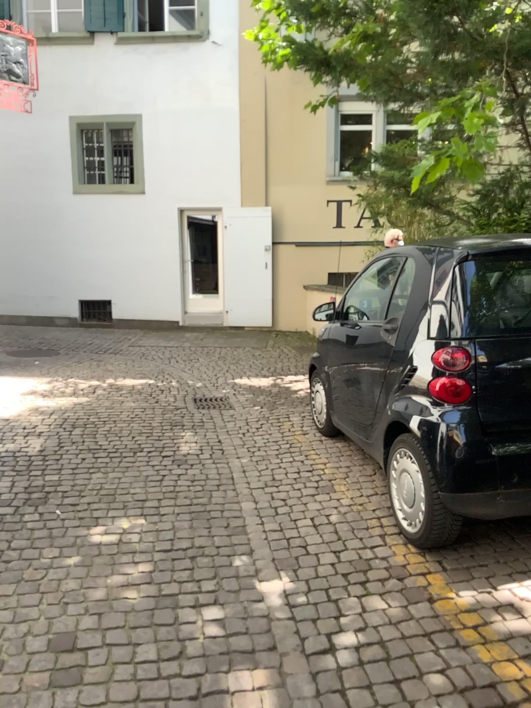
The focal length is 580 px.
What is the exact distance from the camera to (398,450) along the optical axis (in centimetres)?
311

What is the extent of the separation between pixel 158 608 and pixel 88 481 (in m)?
1.51

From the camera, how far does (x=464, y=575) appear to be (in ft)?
8.63

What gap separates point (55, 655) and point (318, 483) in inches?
79.2

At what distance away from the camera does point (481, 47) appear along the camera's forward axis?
162 inches

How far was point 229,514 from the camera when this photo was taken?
3.34 meters

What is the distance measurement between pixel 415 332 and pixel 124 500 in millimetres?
1955

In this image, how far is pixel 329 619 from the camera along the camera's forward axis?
236 centimetres

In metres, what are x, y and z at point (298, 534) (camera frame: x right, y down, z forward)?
(0.17, 0.97, 3.10)

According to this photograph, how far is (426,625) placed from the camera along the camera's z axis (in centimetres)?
230

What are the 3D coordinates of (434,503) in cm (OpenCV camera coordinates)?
(79, 71, 273)

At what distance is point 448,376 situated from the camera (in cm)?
271

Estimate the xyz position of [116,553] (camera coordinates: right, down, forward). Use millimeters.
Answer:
(-740, 989, 2852)

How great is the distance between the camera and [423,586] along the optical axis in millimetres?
2559

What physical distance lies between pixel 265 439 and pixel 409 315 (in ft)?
6.29

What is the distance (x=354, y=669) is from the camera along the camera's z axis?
2074 millimetres

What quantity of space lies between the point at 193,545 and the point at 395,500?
3.55 ft

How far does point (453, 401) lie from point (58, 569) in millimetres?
1977
